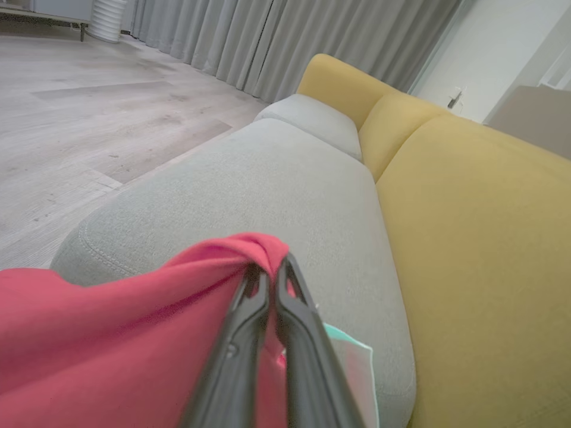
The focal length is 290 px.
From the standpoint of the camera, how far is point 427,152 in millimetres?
972

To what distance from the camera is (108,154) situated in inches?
45.31

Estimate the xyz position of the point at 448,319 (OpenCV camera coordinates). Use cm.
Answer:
(26.5, 17.2, 47.5)

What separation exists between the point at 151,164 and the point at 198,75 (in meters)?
2.15

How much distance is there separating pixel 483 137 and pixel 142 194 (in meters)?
0.82

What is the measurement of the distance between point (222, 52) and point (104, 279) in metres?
3.36

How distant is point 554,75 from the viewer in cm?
119.5

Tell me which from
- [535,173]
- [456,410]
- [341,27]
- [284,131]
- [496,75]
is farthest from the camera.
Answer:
[341,27]

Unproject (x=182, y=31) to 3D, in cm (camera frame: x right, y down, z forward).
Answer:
(-108.1, -191.4, 313.5)

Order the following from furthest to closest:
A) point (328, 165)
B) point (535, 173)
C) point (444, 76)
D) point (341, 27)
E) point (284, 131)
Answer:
point (341, 27) → point (444, 76) → point (284, 131) → point (328, 165) → point (535, 173)

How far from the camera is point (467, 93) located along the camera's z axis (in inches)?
65.92

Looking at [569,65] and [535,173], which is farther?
[569,65]

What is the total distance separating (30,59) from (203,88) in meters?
1.31

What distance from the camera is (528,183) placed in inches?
20.13

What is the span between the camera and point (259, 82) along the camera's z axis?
3.23 m

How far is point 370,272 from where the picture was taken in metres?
0.55

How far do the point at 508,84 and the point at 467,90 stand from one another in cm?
43.0

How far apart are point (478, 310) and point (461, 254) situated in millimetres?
132

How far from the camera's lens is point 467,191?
0.64 metres

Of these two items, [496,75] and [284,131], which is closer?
[284,131]

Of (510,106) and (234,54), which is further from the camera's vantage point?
(234,54)

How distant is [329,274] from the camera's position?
0.48 metres

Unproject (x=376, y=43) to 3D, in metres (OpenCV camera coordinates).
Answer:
(0.865, -1.636, 2.960)
